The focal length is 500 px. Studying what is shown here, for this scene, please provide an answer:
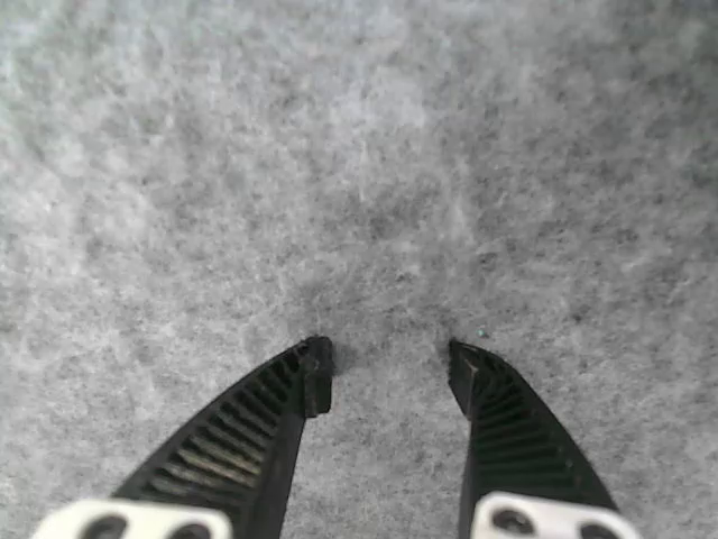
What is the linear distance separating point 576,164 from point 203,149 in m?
0.073

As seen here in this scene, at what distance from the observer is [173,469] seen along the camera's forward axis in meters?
0.080

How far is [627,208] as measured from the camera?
0.339 ft

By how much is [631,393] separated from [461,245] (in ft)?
0.188

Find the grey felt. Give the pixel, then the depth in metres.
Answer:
(359, 135), 0.098 metres

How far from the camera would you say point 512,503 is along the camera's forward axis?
0.247ft

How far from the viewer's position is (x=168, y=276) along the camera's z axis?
0.367 ft

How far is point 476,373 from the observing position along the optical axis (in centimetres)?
10.7

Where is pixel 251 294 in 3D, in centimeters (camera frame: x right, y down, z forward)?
(-2.6, 0.6, 11.3)

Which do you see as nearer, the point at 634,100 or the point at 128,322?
the point at 634,100

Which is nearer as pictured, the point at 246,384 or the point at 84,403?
the point at 246,384

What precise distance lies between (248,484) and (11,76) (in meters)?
0.087

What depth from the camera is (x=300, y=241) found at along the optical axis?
108 mm

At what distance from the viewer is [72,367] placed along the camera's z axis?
0.401 feet

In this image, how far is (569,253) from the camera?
0.352 ft

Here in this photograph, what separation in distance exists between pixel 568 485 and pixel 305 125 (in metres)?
0.079

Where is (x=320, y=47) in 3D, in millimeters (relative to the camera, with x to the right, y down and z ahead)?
(-9, -40, 92)

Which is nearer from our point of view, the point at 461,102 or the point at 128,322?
the point at 461,102
